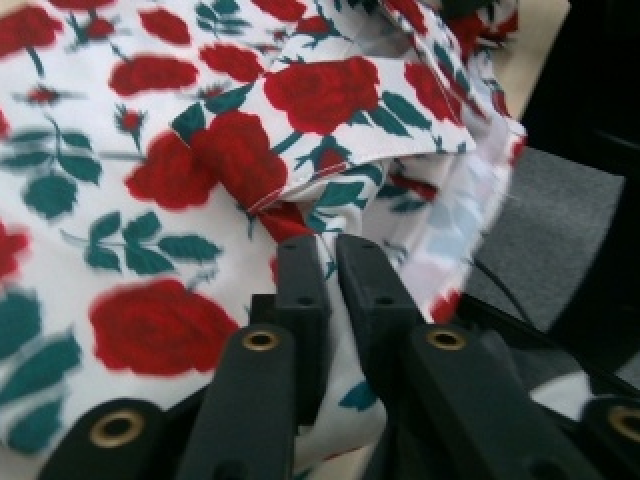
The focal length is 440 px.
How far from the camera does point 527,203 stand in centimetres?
132.2

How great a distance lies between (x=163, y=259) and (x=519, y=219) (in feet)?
4.26

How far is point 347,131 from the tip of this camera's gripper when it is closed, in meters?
0.05

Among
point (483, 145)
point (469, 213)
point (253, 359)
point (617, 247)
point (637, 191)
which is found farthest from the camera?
point (617, 247)

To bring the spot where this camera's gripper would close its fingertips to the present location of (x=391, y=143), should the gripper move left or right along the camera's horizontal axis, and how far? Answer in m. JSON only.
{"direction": "right", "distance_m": 0.022}

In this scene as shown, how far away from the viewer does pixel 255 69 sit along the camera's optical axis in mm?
202

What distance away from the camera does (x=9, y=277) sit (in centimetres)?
9.4

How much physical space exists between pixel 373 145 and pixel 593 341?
1.168ft

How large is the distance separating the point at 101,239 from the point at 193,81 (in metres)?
0.09

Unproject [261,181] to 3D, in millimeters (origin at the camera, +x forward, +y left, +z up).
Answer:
(131, 18, 18)

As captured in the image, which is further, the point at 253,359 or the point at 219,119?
the point at 219,119

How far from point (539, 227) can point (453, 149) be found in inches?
48.41

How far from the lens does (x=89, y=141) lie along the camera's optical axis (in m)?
0.15

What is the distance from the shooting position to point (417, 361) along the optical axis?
0.07 meters

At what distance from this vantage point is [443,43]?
207 mm

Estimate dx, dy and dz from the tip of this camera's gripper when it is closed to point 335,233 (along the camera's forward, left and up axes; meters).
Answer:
(0.004, -0.002, 0.009)

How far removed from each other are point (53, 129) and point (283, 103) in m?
0.08

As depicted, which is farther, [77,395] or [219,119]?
[219,119]

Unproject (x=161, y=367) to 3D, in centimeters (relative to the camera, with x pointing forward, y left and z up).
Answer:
(9.2, 3.5, -2.8)

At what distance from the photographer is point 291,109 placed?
0.15 m

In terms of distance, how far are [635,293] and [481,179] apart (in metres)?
0.25

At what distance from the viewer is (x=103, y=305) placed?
10.4 centimetres

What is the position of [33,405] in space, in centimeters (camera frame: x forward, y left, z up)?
(8.0, 5.6, -3.2)

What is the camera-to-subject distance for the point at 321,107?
150 millimetres

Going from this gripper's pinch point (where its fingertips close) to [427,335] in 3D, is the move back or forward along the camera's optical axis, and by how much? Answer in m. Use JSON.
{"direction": "back", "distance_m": 0.044}

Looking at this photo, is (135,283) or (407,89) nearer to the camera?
(135,283)

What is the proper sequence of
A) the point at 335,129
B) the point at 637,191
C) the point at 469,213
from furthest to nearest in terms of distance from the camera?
1. the point at 637,191
2. the point at 469,213
3. the point at 335,129
